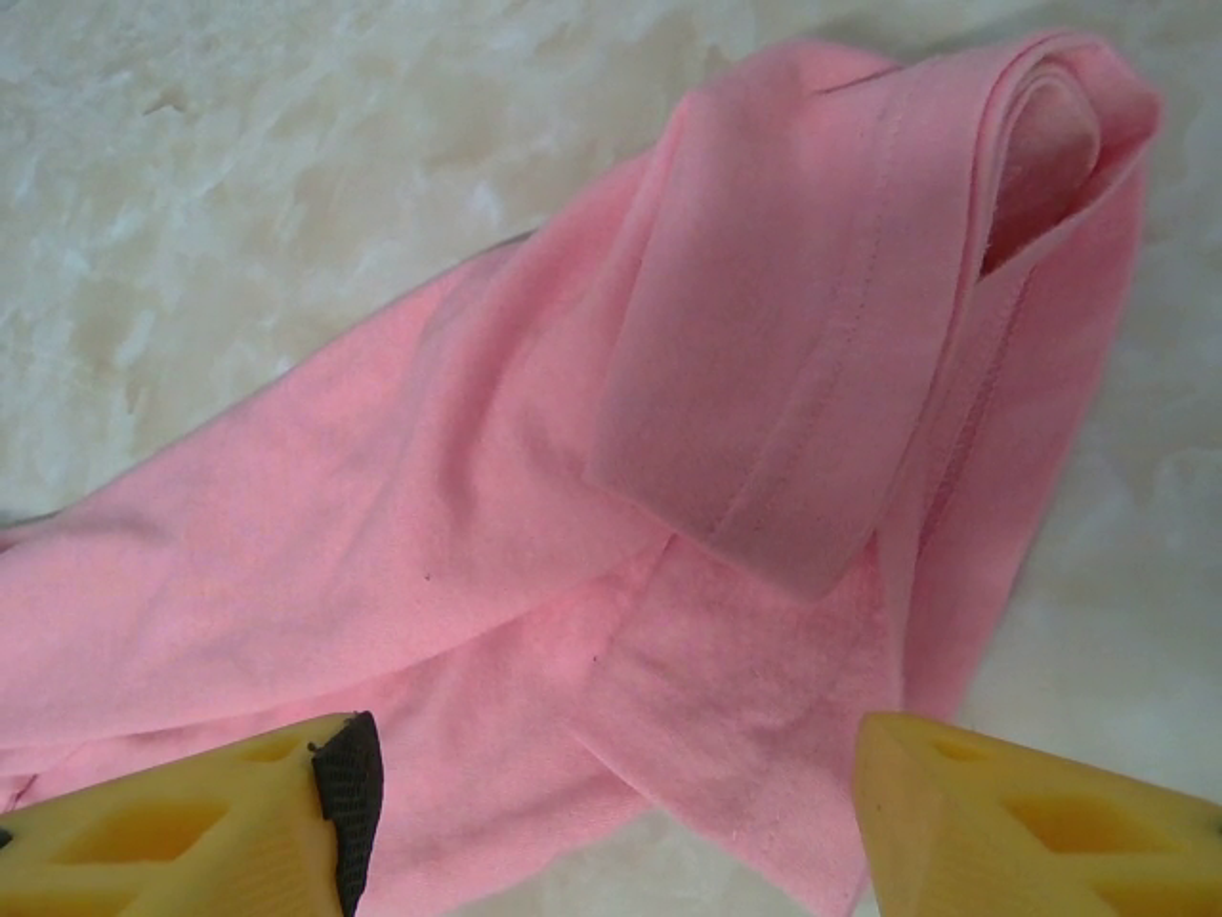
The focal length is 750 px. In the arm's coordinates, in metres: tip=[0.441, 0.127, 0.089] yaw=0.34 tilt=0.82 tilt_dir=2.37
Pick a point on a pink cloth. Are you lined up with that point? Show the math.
Pink cloth: pixel (673, 491)
Spot straight below the gripper: (757, 719)
Error right in the picture ≈ -0.010 m
Error up in the picture ≈ 0.044 m
Picture right, in the arm's axes = (cos(yaw), sin(yaw)) = (cos(0.34), sin(0.34)) = (0.943, 0.333)
Picture up, in the arm's axes = (-sin(yaw), cos(yaw)) = (-0.333, 0.943)
Move = error right * picture right + error up * picture up = -0.010 * (0.943, 0.333) + 0.044 * (-0.333, 0.943) = (-0.024, 0.038) m
New position = tip + move = (0.441, 0.127) + (-0.024, 0.038) = (0.417, 0.165) m
Distance to move = sqrt((-0.024)^2 + 0.038^2) = 0.045 m
Lined up (within 0.02 m)? 0.045 >= 0.02, so no
